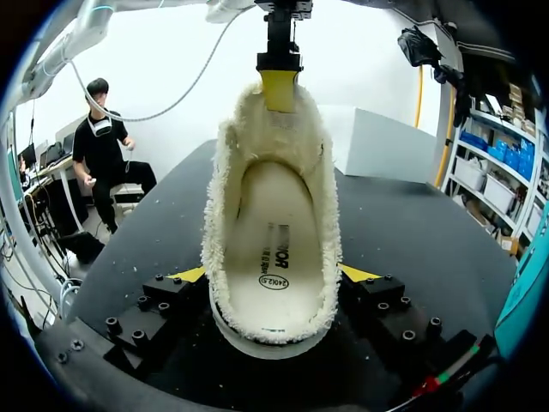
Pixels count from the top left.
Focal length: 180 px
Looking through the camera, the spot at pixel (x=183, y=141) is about fifty-two inches away.
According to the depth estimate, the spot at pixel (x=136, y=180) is forty-two inches from the camera.
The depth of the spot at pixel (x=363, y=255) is six inches.
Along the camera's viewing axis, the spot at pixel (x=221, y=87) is forty-five inches out.
